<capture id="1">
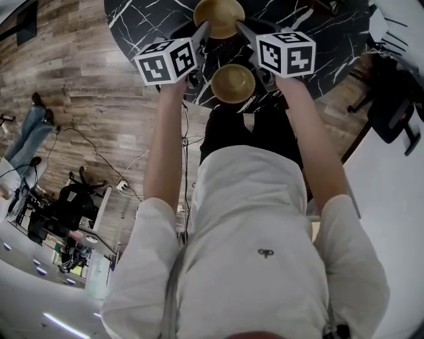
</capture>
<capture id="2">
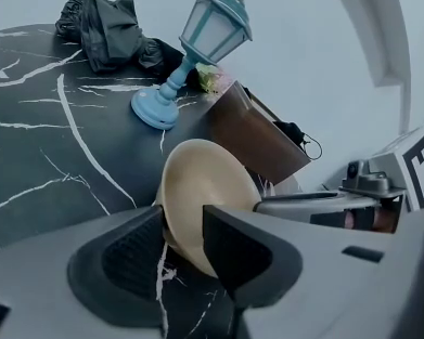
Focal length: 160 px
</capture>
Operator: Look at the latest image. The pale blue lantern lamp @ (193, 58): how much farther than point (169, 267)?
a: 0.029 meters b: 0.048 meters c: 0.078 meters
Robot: a
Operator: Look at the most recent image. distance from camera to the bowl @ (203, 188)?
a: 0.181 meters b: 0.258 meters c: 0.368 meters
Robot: a
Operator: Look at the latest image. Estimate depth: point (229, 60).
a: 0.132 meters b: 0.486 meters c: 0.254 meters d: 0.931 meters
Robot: b
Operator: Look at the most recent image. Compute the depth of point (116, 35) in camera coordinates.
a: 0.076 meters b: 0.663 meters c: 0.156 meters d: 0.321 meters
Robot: c
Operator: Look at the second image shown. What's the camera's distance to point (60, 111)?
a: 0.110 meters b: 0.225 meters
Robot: a
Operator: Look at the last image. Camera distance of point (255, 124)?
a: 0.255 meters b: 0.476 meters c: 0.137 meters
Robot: a
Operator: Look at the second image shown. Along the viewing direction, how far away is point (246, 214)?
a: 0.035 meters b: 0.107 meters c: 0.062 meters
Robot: b
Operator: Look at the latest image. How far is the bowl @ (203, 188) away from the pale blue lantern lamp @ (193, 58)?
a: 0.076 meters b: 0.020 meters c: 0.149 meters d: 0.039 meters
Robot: c
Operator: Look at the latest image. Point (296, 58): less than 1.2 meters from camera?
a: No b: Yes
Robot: b
